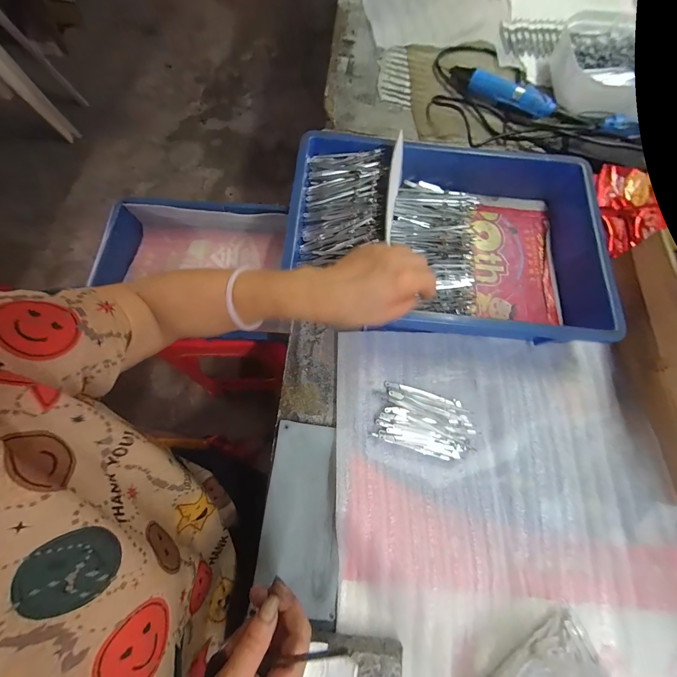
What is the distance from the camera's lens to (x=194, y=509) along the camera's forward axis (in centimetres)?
31.8

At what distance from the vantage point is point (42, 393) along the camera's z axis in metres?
0.190

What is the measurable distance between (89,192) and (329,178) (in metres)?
1.660

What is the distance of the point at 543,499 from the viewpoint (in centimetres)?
34.8

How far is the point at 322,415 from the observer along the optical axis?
377 mm

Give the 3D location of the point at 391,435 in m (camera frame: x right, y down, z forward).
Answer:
(0.068, 0.123, 0.364)

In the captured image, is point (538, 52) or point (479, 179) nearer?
point (479, 179)

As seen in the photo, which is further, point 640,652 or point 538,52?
point 538,52

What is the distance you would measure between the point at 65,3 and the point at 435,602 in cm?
299.0

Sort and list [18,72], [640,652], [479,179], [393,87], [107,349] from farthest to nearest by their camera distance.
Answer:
[18,72] > [393,87] > [479,179] > [640,652] > [107,349]

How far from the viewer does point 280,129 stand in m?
1.381

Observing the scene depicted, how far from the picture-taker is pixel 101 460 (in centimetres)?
23.2

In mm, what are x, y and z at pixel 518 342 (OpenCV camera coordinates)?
(262, 6, 416)

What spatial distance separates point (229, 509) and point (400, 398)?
29.2 centimetres

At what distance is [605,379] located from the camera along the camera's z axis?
410 mm

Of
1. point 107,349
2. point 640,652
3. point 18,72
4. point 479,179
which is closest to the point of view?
point 107,349

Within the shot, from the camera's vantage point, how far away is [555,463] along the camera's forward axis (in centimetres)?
36.1

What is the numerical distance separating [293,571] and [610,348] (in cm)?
52.6

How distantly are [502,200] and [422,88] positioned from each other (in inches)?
12.21

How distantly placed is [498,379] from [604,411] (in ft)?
0.515

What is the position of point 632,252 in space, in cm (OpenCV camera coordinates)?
(41.7, -12.2, 40.5)

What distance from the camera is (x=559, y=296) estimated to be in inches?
17.59

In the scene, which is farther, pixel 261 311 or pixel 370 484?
pixel 370 484
